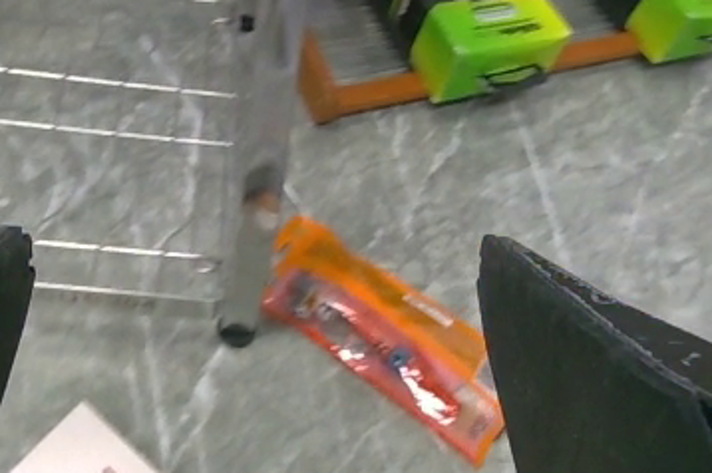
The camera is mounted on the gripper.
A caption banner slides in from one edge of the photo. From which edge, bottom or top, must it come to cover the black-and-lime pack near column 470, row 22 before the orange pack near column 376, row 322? top
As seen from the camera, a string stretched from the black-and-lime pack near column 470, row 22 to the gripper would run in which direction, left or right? left
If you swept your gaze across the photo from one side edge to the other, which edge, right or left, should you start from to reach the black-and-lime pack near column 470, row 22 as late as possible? left
